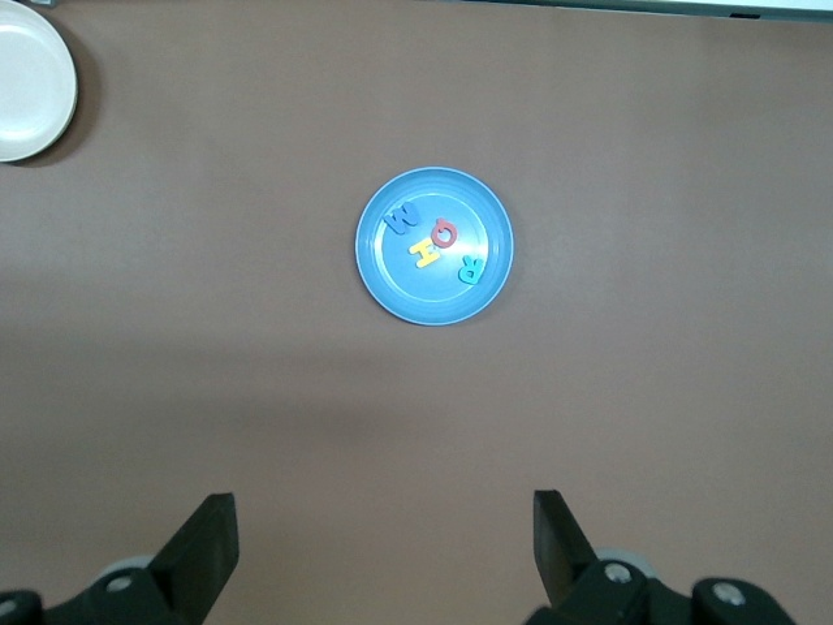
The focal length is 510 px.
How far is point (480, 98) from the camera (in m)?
0.647
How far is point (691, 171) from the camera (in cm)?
64.7
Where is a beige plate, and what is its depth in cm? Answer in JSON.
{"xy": [26, 90], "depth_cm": 65.0}
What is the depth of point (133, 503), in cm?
67.9
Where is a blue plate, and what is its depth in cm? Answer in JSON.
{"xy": [430, 296], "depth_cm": 65.5}
